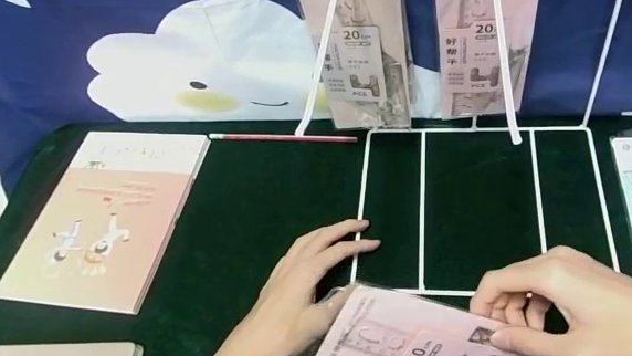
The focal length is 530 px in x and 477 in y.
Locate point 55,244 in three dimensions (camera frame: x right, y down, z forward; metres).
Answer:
(-0.294, 0.079, 0.667)

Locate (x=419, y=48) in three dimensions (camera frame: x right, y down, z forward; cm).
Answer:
(10.3, -14.2, 50.3)

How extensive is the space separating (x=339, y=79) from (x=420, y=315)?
0.258 m

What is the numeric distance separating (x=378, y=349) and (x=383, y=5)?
11.66 inches

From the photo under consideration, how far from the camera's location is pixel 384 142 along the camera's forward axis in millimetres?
633

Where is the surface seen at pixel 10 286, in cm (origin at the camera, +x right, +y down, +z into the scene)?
(-32.7, 12.6, 64.8)

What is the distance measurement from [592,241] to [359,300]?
287 millimetres

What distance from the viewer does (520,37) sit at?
0.431m

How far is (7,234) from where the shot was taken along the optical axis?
70.5 centimetres

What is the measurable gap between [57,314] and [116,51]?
31.6 centimetres

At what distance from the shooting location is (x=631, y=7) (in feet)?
1.335

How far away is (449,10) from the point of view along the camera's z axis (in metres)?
0.419

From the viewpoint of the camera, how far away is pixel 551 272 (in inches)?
13.57

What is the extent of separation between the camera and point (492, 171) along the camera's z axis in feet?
1.891

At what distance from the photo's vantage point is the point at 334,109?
0.562m

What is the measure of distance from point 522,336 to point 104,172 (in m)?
0.544

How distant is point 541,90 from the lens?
0.544 meters
